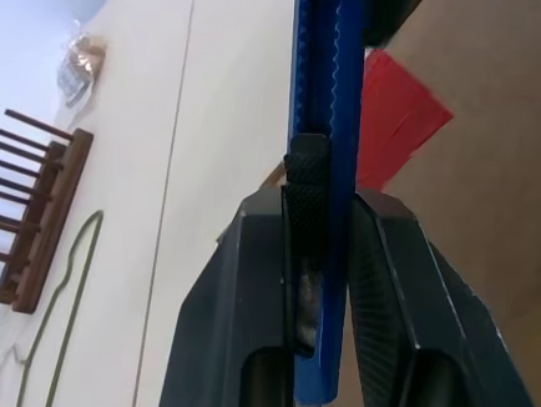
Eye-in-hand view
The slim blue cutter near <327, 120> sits 3.5 inches from the camera.
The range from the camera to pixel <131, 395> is 12.5 inches.
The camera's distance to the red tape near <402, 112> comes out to 6.8 inches.
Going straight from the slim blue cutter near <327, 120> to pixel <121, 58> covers 23.9 inches.
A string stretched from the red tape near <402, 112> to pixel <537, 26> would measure 2.0 inches.
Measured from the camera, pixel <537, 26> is 5.7 inches away.
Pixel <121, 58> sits 25.0 inches from the camera.
